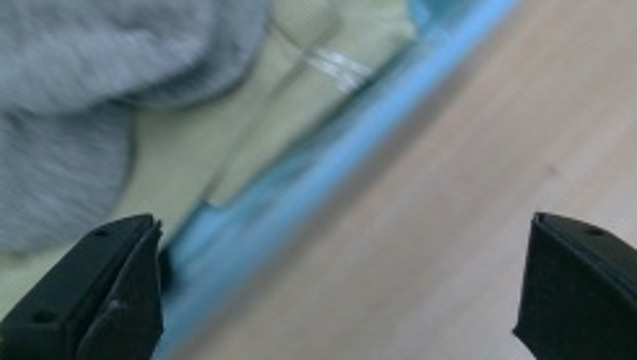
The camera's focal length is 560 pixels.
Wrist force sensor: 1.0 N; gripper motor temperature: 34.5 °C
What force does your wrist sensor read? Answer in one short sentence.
My wrist force sensor reads 1.0 N.
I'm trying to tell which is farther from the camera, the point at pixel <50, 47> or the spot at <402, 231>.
The spot at <402, 231>.
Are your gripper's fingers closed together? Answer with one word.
No
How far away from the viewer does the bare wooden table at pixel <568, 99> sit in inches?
Approx. 9.5 inches.
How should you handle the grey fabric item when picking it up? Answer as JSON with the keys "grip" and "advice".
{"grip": "gentle pinch", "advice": "Pinch a raised fold of the soft fabric and lift slowly so that nothing else is dragged along."}
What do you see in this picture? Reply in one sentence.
Grey and pale yellow-green fabric items lie in a blue container on a light wooden surface, with two dark gripper fingers at the bottom corners.
